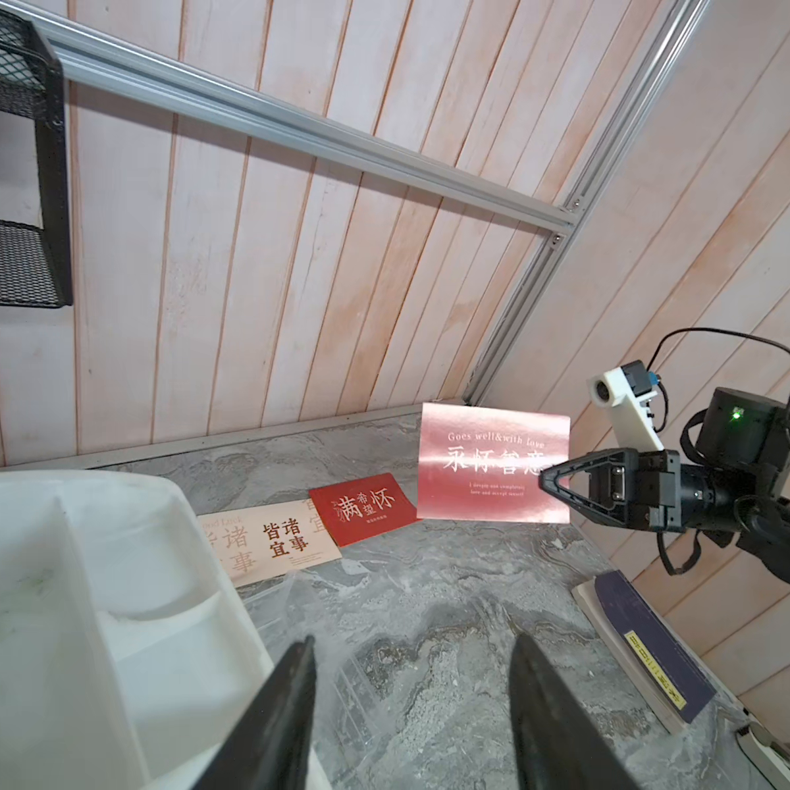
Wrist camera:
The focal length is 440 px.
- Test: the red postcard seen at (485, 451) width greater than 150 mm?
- no
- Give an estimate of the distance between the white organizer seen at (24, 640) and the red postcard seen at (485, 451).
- about 308 mm
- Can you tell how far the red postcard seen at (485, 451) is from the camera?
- about 386 mm
